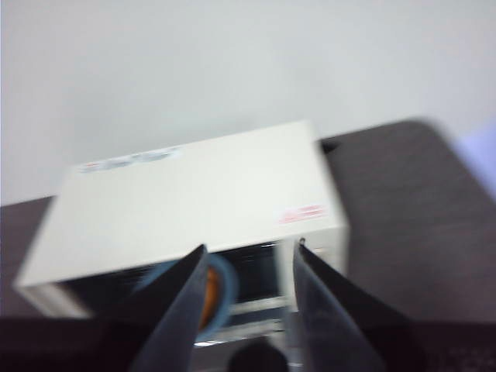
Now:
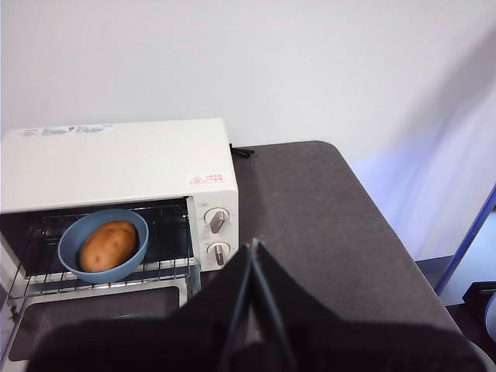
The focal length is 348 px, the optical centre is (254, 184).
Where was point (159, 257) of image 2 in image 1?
[246, 296]
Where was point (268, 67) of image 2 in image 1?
[346, 45]
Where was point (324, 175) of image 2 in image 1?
[424, 167]
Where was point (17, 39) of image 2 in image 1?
[64, 58]
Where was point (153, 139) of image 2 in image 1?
[225, 162]
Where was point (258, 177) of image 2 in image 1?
[342, 178]
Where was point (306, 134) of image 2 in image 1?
[394, 117]
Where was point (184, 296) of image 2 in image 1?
[280, 342]
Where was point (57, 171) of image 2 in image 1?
[125, 217]
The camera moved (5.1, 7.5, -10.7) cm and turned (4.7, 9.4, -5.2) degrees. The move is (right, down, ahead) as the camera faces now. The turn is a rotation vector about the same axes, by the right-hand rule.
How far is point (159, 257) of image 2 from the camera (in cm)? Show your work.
Same point in image 1: (246, 296)
Lens distortion: small
Without the rotation = (246, 296) rotated by (-4.7, -9.4, 5.2) degrees = (175, 327)
Disparity in y = 327 - 257 = 70 px
Pixels from centre = 327 - 184 = 143 px
Depth = (focal length × move down - pixels from centre × move ahead) / disparity = (348 × 7.5 - 143 × (-10.7)) / 70 = (2610 - (-1530.1)) / 70 = 4140.1 / 70 = 59.1 cm
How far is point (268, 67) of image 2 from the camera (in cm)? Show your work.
Same point in image 1: (346, 45)
Lens distortion: small
Without the rotation = (346, 45) rotated by (-4.7, -9.4, 5.2) degrees = (295, 87)
Disparity in x = 295 - 268 = 27 px
Pixels from centre = 295 - 254 = 41 px
Depth = (focal length × move right - pixels from centre × move ahead) / disparity = (348 × 5.1 - 41 × (-10.7)) / 27 = (1774.8 - (-438.7)) / 27 = 2213.5 / 27 = 82.0 cm
